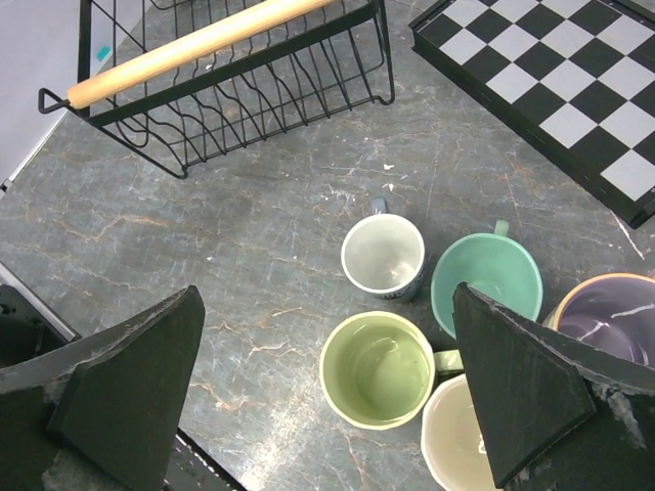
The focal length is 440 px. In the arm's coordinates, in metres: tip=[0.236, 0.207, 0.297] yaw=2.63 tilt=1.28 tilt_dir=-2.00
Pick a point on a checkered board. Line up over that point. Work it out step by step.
Checkered board: at (630, 101)
Going straight down, the gripper lands at: (415, 377)
Error right in the image ≈ 0.214 m
Error up in the image ≈ 0.231 m
Image right, in the arm's axes = (cos(yaw), sin(yaw)) = (cos(2.63), sin(2.63)) = (-0.872, 0.490)
Image up, in the arm's axes = (-sin(yaw), cos(yaw)) = (-0.490, -0.872)
Move = error right · image right + error up · image up = 0.214 · (-0.872, 0.490) + 0.231 · (-0.490, -0.872) = (-0.300, -0.097) m
Target = tip + move = (0.236, 0.207) + (-0.300, -0.097) = (-0.064, 0.110) m
Distance to move = √((-0.300)² + (-0.097)²) = 0.315 m
Lined up already (within 0.02 m)? 0.315 ≥ 0.02, so no
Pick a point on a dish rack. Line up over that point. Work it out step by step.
Dish rack: at (232, 71)
Going straight down, the gripper lands at: (415, 377)
Error right in the image ≈ -0.128 m
Error up in the image ≈ 0.253 m
Image right, in the arm's axes = (cos(yaw), sin(yaw)) = (cos(2.63), sin(2.63)) = (-0.872, 0.490)
Image up, in the arm's axes = (-sin(yaw), cos(yaw)) = (-0.490, -0.872)
Move = error right · image right + error up · image up = -0.128 · (-0.872, 0.490) + 0.253 · (-0.490, -0.872) = (-0.012, -0.283) m
Target = tip + move = (0.236, 0.207) + (-0.012, -0.283) = (0.224, -0.076) m
Distance to move = √((-0.012)² + (-0.283)²) = 0.283 m
Lined up already (within 0.02 m)? 0.283 ≥ 0.02, so no
